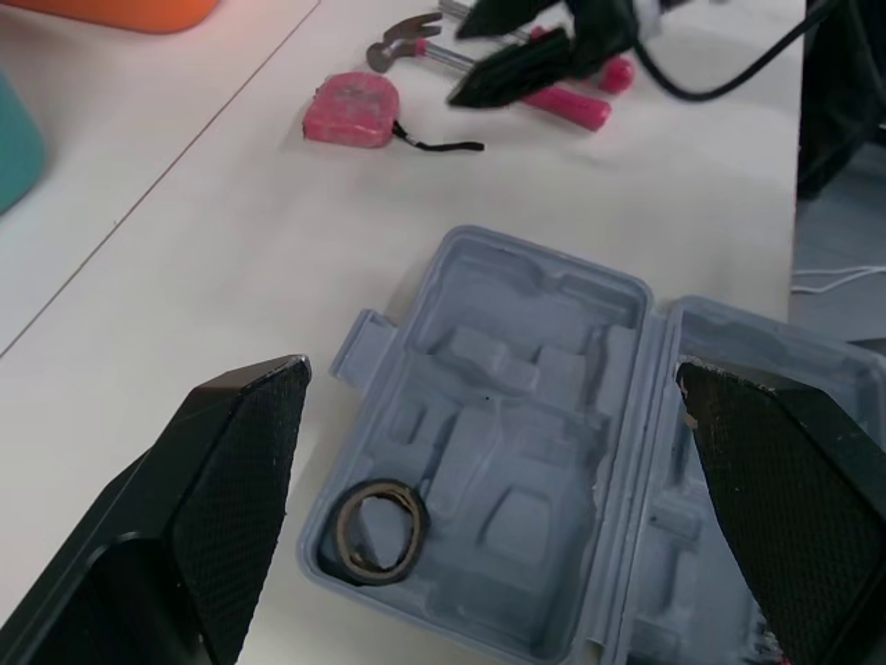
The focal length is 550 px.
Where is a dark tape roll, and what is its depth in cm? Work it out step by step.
Position in the image: (362, 571)
Edges: (375, 479), (388, 584)
Size in pixels = sqrt((388 - 375)^2 + (584 - 479)^2) = 106 px
Actual size: about 4.4 cm
Depth = focal length * actual size / size in pixels = 550 * 4.4 / 106 = 22.8 cm
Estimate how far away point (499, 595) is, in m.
0.23
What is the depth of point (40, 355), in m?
0.29
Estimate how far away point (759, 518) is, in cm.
7.6
